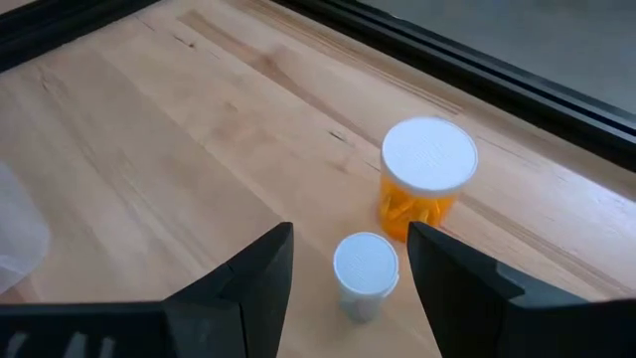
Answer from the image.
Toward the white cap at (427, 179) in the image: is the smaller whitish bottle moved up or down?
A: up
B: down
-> A: up
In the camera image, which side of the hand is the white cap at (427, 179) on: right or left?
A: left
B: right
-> B: right
